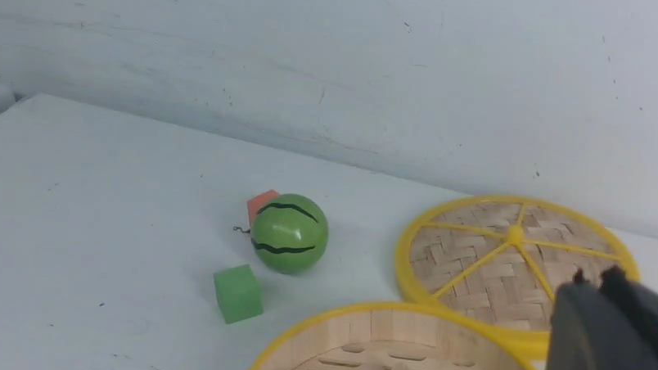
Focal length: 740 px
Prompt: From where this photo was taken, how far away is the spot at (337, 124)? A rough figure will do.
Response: Depth: 903 millimeters.

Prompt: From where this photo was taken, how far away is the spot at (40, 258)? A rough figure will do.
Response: Depth: 786 millimeters.

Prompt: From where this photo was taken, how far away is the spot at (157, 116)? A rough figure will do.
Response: Depth: 1041 millimeters.

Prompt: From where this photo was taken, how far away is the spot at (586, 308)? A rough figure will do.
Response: Depth: 101 millimeters.

